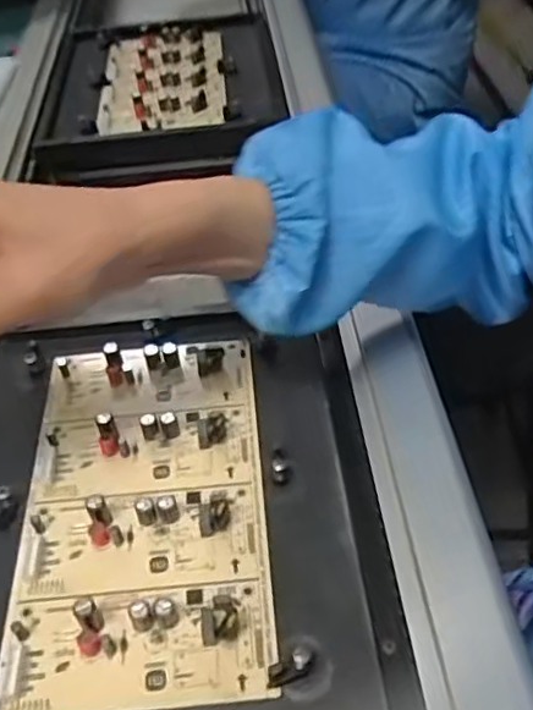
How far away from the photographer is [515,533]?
3.374 ft

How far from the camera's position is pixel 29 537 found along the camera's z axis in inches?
13.92

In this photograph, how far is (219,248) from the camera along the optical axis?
33.1 centimetres

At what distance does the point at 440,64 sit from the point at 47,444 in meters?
1.01

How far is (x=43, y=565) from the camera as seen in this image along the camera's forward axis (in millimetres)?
344

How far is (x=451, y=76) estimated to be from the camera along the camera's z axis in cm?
117.9

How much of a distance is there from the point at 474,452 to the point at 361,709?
3.249ft

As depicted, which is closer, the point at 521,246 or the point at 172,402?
the point at 521,246

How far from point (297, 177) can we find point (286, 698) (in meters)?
0.23

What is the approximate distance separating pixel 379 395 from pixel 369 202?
0.415 ft

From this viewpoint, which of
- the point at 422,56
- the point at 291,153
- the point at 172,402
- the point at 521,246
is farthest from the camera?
the point at 422,56

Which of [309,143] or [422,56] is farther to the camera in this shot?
[422,56]

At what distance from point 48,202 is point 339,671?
23.3 centimetres

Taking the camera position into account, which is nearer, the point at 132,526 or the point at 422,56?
the point at 132,526

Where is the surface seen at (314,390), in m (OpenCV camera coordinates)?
(0.029, 0.022, 0.419)

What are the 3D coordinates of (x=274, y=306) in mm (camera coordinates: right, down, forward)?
(4, -24, 346)

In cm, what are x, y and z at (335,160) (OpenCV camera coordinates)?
(3.3, -9.3, 34.2)

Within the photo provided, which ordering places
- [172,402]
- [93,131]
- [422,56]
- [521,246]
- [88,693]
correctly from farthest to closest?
[422,56] > [93,131] > [172,402] > [521,246] > [88,693]

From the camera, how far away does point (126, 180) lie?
779 mm

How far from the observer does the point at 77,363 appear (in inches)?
17.54

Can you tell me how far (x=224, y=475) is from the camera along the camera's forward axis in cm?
37.8

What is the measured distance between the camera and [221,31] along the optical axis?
33.49 inches

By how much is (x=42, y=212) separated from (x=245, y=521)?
18.0cm
